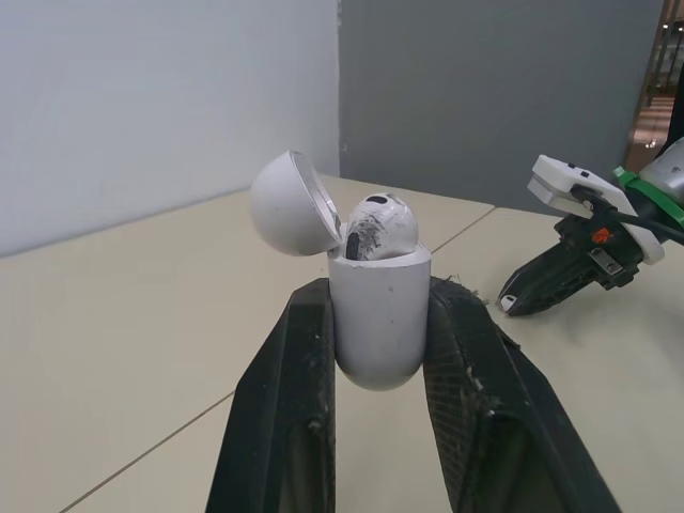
1. Pick the farther one: the earbud case at (379,322) or the spot at pixel (669,412).
the spot at pixel (669,412)
2. Pick the farther one: the spot at pixel (431,289) or the spot at pixel (295,381).
the spot at pixel (431,289)
3. Pick the farther one: the spot at pixel (437,235) or the spot at pixel (628,77).
the spot at pixel (628,77)
4. Pick the farther one: the spot at pixel (173,441) or the spot at pixel (635,98).
the spot at pixel (635,98)
5. What distance is there between the spot at pixel (437,235) and the earbud case at (379,322)?
The distance is about 43.9 centimetres.
